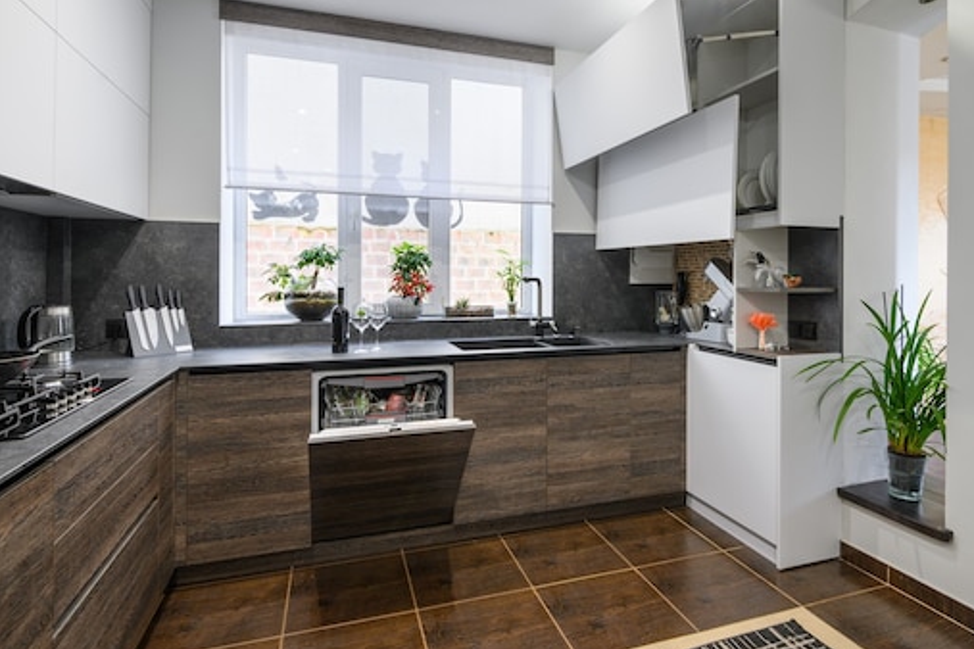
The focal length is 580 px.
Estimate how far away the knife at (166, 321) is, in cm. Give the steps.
Opposite edges: (157, 283), (171, 351)
True span parallel to the image plane ≈ 31.9 cm
Span in the image = √((171 − 157)² + (351 − 283)²) = 69 px
Distance from the camera = focal length × true span / span in the image = 580 × 31.9 / 69 = 268.1 cm
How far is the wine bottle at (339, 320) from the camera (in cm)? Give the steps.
Opposite edges: (340, 286), (340, 354)
True span parallel to the image plane ≈ 32.4 cm
Span in the image = 354 − 286 = 68 px
Distance from the camera = focal length × true span / span in the image = 580 × 32.4 / 68 = 276.4 cm
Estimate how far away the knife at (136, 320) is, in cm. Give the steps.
Opposite edges: (129, 284), (142, 356)
True span parallel to the image plane ≈ 31.8 cm
Span in the image = √((142 − 129)² + (356 − 284)²) = 73 px
Distance from the camera = focal length × true span / span in the image = 580 × 31.8 / 73 = 252.7 cm
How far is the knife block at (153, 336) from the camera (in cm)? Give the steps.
Opposite edges: (149, 308), (157, 355)
True span parallel to the image plane ≈ 20.9 cm
Span in the image = √((157 − 149)² + (355 − 308)²) = 48 px
Distance from the camera = focal length × true span / span in the image = 580 × 20.9 / 48 = 252.5 cm
